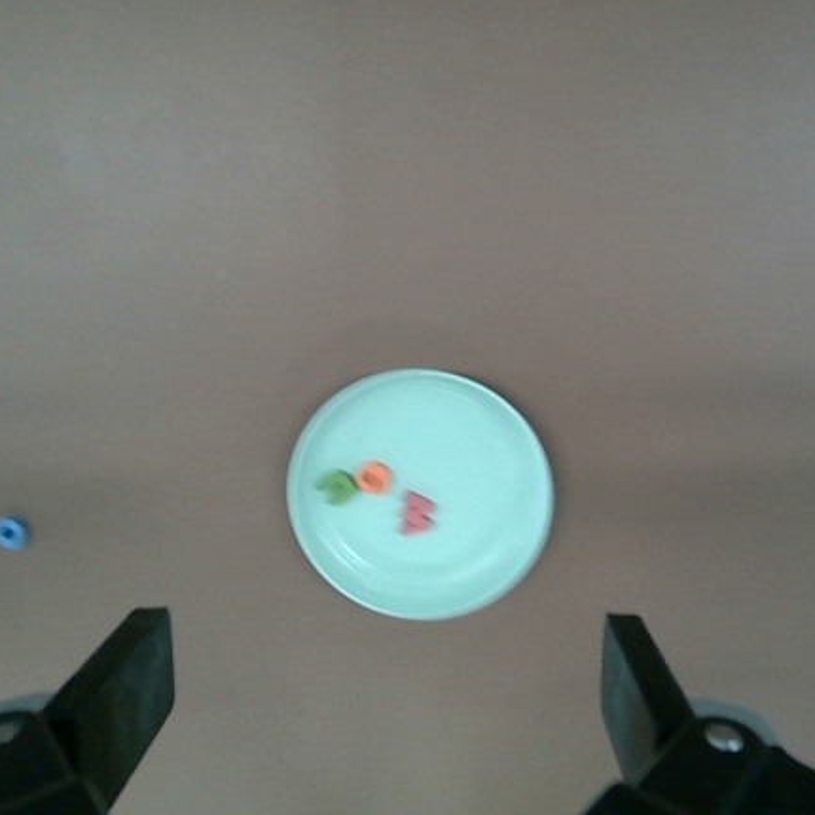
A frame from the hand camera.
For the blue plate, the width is 20.1 cm.
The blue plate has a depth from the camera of 58.4 cm.
